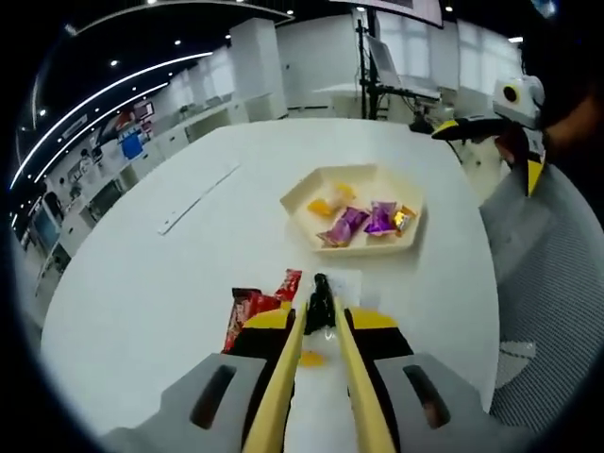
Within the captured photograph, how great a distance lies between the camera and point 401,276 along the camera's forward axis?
0.716ft

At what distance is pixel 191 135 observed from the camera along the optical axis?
280.8 cm

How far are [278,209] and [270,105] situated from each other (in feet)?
13.534

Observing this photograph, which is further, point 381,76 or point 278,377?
point 381,76

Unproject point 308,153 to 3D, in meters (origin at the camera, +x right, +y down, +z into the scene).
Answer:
(-0.023, -0.185, 0.501)

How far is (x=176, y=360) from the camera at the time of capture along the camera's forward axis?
15.2 cm

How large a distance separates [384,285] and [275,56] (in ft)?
15.814

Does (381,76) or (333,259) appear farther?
(381,76)

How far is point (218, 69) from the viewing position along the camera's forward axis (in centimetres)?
341.3

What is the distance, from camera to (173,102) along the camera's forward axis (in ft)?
12.853

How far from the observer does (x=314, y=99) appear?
405.8cm

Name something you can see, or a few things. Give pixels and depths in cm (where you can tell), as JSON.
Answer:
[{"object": "cream tray", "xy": [408, 244], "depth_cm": 21.0}, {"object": "round white table", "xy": [142, 283]}, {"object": "pale clear wrapper", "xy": [344, 283]}, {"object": "thin strip", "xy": [198, 198], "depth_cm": 40.6}, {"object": "grey mesh chair", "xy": [552, 274]}]

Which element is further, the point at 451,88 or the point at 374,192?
the point at 451,88

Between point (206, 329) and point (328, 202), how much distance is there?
24.6cm

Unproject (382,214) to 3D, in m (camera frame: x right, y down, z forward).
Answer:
(0.089, -0.012, 0.261)

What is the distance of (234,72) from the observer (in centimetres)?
328.2

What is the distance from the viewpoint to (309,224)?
0.965ft

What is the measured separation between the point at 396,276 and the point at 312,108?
16.403ft
